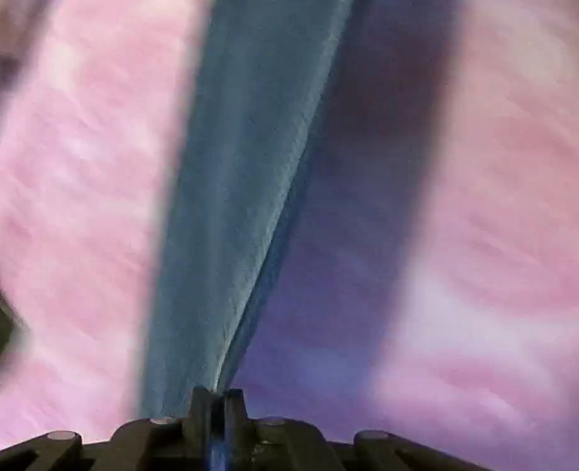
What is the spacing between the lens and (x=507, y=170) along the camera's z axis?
0.200 m

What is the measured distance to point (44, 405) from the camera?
296 millimetres

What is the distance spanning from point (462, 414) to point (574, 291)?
0.240 ft

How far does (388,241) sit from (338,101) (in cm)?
8.1

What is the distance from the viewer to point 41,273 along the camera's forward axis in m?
0.325

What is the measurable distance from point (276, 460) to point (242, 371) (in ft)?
0.474

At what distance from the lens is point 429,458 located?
8.2cm

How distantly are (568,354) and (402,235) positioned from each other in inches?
3.73

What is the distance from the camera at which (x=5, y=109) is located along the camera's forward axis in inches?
16.08

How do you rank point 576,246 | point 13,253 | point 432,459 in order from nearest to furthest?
point 432,459 → point 576,246 → point 13,253

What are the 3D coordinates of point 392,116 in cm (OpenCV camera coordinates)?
(5.3, -6.0, 23.0)

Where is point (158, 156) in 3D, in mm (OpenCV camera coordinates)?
(-84, -53, 296)

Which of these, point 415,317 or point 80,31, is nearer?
point 415,317

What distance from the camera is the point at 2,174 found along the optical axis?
1.255 feet

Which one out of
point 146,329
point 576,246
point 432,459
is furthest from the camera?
point 146,329

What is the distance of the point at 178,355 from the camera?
0.250 meters

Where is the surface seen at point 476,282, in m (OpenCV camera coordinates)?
(0.083, 0.019, 0.196)

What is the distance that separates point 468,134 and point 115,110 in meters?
0.247

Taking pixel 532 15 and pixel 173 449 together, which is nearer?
pixel 173 449

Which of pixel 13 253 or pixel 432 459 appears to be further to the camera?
pixel 13 253

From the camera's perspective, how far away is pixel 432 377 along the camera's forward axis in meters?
0.195

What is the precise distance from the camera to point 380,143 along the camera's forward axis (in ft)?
0.753

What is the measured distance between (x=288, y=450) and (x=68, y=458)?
0.148 feet
